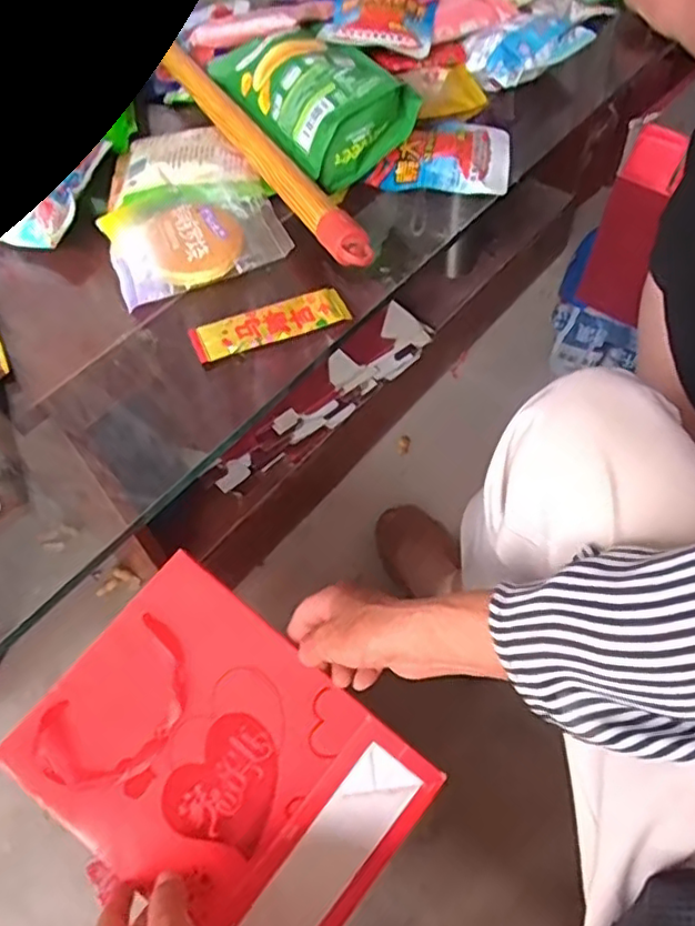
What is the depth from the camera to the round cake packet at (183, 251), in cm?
51.2
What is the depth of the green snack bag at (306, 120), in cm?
55.8
